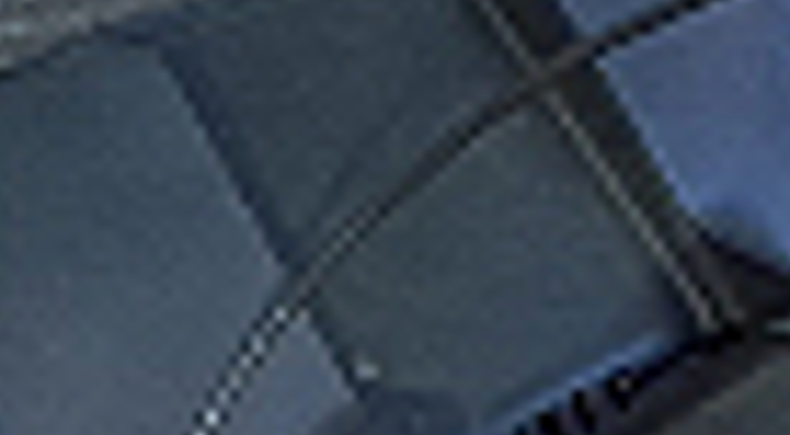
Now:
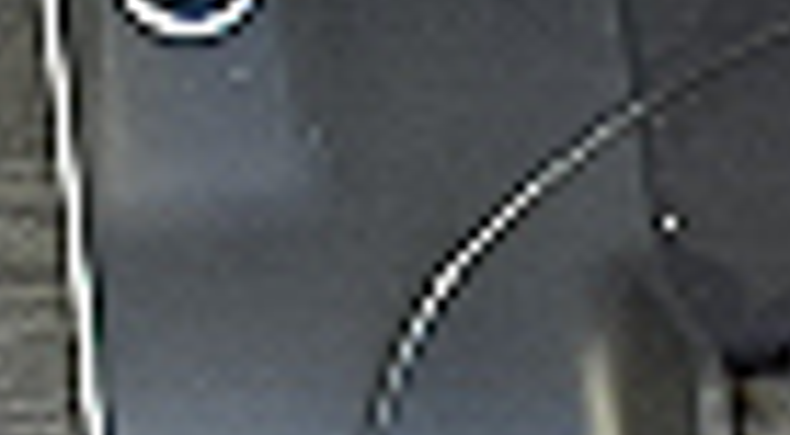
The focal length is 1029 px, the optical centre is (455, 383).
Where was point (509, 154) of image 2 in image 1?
[189, 370]
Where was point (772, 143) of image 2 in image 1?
[432, 257]
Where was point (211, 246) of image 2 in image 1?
out of view
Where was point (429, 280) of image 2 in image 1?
out of view
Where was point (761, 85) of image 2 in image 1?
[402, 208]
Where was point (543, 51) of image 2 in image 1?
[181, 259]
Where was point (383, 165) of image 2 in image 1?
[60, 430]
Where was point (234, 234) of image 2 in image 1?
out of view
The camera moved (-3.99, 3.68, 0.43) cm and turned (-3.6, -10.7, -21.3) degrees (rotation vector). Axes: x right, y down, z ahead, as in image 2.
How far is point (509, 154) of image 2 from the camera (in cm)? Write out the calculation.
Match in image 1: (189, 370)
Lens distortion: small
Corrected for the turn = (189, 370) rotated by (3.6, 10.7, 21.3) degrees = (416, 249)
Parallax in y = 249 - 154 = 95 px
Pixels from centre = 249 - 383 = -134 px
Depth = (focal length · move down - pixels from centre · move ahead) / parallax = (1029 · 3.68 - (-134) · 0.43) / 95 = (3786.72 - (-57.62)) / 95 = 3844.34 / 95 = 40.5 cm
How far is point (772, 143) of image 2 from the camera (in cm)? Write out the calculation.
Match in image 1: (432, 257)
Lens distortion: small
Corrected for the turn = (432, 257) rotated by (3.6, 10.7, 21.3) degrees = (683, 226)
Parallax in x = 683 - 772 = -89 px
Pixels from centre = 683 - 455 = 228 px
Depth = (focal length · move right - pixels from centre · move ahead) / parallax = (1029 · (-3.99) - 228 · 0.43) / (-89) = (-4105.71 - 98.04) / (-89) = -4203.75 / (-89) = 47.2 cm
